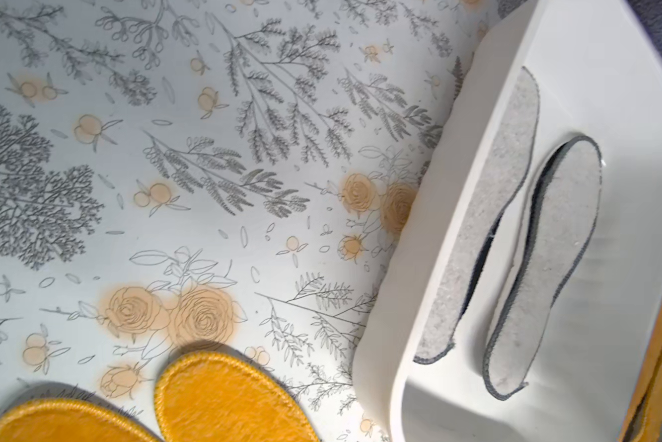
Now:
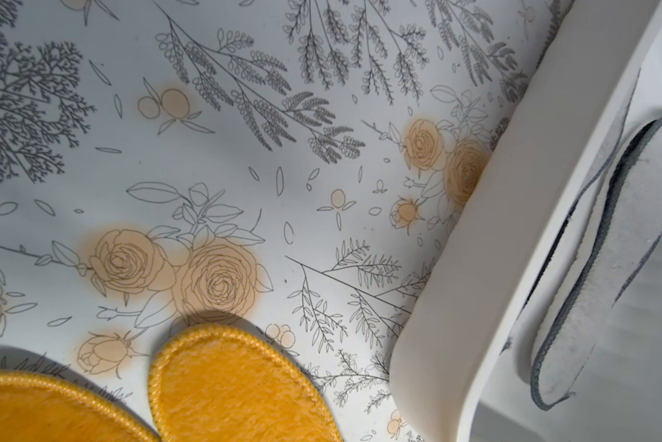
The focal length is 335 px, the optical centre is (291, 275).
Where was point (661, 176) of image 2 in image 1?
[579, 188]
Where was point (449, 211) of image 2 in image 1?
[389, 240]
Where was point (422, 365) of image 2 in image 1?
[370, 368]
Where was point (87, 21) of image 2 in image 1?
[96, 149]
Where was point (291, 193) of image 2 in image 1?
[253, 244]
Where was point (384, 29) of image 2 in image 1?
[313, 114]
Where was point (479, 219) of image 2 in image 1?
[407, 246]
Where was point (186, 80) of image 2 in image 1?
[167, 176]
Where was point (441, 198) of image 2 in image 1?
[380, 231]
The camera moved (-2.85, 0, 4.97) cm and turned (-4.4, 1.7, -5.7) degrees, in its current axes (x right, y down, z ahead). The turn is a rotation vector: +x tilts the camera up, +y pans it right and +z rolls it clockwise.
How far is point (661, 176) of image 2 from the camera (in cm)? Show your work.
Match in image 1: (579, 188)
Lens distortion: small
Without the rotation = (579, 188) rotated by (4.4, -1.7, 5.7) degrees = (576, 191)
Parallax in x = 576 − 661 = -85 px
Pixels from centre = 576 − 291 = 285 px
Depth = (focal length × move right − pixels from centre × move ahead) ÷ parallax = (335 × (-2.85) − 285 × 4.97) ÷ (-85) = (-954.75 − 1416.45) ÷ (-85) = -2371.2 ÷ (-85) = 27.9 cm
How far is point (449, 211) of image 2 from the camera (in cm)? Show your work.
Match in image 1: (389, 240)
Lens distortion: small
Without the rotation = (389, 240) rotated by (4.4, -1.7, 5.7) degrees = (383, 224)
Parallax in x = 383 − 449 = -66 px
Pixels from centre = 383 − 291 = 92 px
Depth = (focal length × move right − pixels from centre × move ahead) ÷ parallax = (335 × (-2.85) − 92 × 4.97) ÷ (-66) = (-954.75 − 457.24) ÷ (-66) = -1411.99 ÷ (-66) = 21.4 cm
